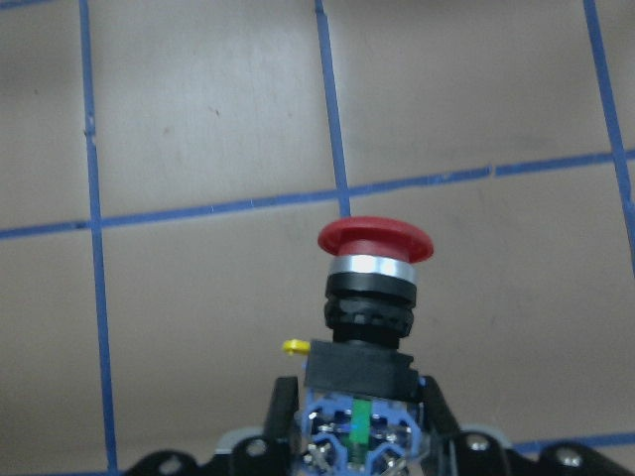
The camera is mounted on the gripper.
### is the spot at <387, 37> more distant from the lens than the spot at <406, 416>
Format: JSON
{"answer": true}

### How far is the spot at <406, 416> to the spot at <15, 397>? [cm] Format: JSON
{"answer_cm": 45.2}

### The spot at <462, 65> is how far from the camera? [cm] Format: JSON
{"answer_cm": 41.7}

